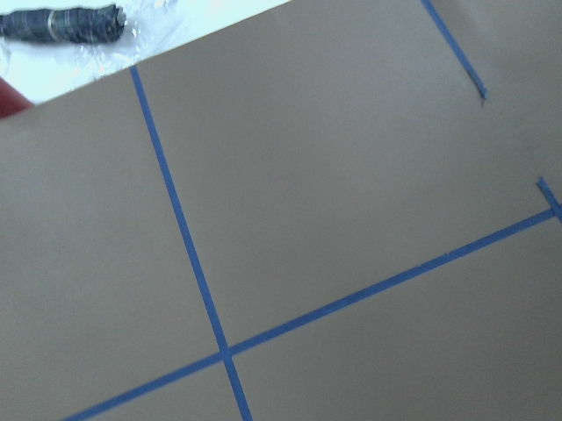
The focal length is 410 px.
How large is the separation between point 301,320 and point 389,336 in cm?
9.4

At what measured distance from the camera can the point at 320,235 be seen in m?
0.471

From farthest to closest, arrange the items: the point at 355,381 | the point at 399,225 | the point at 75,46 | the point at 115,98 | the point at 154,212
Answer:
the point at 75,46, the point at 115,98, the point at 154,212, the point at 399,225, the point at 355,381

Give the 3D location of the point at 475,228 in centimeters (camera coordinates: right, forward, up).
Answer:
(21.6, 45.6, -1.7)

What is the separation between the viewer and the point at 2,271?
499mm

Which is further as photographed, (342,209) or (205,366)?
(342,209)

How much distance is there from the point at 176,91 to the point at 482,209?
0.410 m

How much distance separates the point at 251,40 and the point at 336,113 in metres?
0.162

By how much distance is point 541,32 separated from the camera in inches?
20.35

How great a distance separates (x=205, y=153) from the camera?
517 millimetres

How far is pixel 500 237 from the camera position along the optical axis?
1.476 ft

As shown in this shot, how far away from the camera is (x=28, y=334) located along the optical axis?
0.473 metres

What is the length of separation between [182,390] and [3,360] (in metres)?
0.217

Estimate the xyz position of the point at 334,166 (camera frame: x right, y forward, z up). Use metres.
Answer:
(0.064, 0.494, 0.057)

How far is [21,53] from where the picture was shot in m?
0.715

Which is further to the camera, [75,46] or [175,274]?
[75,46]

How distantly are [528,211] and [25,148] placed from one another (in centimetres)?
63.1

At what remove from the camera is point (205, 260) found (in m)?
0.477

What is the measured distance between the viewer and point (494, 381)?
410 millimetres

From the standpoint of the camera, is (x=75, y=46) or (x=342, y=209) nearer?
(x=342, y=209)

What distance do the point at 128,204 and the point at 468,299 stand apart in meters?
0.409

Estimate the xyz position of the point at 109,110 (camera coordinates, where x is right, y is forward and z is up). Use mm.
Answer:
(-232, 550, 139)

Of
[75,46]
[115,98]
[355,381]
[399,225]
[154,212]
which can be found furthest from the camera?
[75,46]
